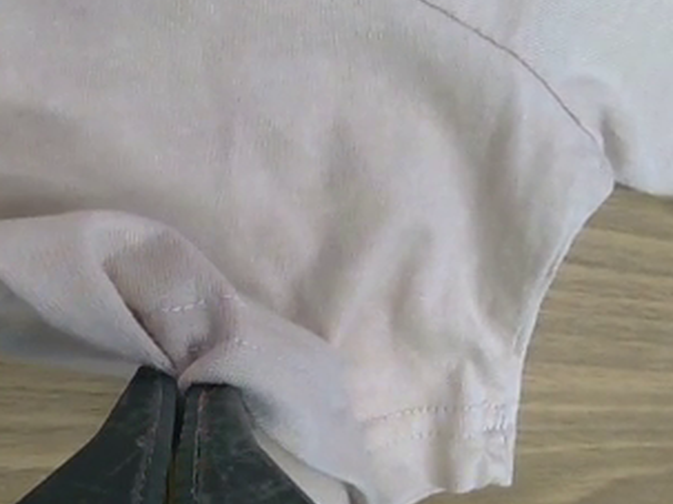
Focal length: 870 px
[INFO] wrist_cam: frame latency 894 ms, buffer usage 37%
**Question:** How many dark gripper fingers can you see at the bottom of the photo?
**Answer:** There are two dark gripper fingers.

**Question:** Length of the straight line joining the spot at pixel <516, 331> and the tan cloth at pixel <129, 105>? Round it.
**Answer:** 11 centimeters

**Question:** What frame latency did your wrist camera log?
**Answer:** The logged frame latency was 894 ms.

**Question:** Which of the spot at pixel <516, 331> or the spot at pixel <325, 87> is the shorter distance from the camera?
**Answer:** the spot at pixel <325, 87>

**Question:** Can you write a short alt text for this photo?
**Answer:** A robot gripper pinches the edge of a pale garment lying on a wood-grain surface.

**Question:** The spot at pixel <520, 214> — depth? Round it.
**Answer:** 21 centimeters

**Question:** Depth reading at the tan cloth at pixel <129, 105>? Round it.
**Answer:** 17 centimeters

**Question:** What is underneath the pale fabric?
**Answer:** A wood-grain surface

